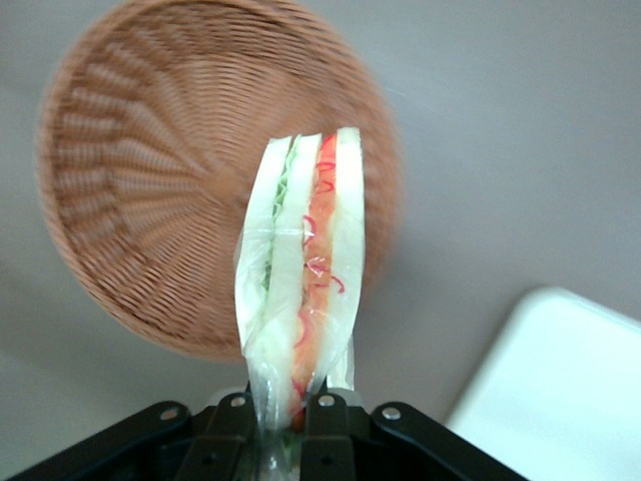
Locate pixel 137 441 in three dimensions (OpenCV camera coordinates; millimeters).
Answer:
(-47, 49, 98)

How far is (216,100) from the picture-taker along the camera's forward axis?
0.332m

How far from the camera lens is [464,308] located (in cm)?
36.7

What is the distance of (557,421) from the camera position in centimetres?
38.1

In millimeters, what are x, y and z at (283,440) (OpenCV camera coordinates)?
(-13, 64, 126)

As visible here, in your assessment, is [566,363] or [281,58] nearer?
[281,58]

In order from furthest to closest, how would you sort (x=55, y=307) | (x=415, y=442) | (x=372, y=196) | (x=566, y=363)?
(x=55, y=307), (x=566, y=363), (x=372, y=196), (x=415, y=442)

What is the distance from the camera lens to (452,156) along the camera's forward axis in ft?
1.107

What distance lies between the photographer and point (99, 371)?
418 mm

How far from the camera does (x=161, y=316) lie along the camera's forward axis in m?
0.351

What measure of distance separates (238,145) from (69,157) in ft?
0.464

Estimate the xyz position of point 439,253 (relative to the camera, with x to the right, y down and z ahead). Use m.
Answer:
(0.107, 0.007, 0.357)

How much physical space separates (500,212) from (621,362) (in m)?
0.185

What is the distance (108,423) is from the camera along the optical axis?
0.432 m

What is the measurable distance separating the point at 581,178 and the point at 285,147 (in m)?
0.276

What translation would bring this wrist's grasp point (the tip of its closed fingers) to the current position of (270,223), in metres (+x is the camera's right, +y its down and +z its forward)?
(-0.010, -0.062, 0.004)

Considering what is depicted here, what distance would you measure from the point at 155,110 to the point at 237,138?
0.252 feet

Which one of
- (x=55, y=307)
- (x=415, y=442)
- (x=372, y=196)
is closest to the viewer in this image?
(x=415, y=442)

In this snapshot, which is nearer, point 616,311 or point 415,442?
point 415,442

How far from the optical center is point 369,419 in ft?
0.373

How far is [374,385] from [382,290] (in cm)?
10.2

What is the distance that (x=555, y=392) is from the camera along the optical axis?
375 mm

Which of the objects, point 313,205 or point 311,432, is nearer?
point 311,432

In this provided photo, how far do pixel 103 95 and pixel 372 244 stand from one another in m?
0.253

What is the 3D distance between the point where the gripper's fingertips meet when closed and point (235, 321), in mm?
197

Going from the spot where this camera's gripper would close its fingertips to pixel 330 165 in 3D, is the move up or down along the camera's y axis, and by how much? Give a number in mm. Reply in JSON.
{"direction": "up", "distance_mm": 90}

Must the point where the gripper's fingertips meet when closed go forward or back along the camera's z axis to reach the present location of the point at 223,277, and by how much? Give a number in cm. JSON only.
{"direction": "forward", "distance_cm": 20.1}
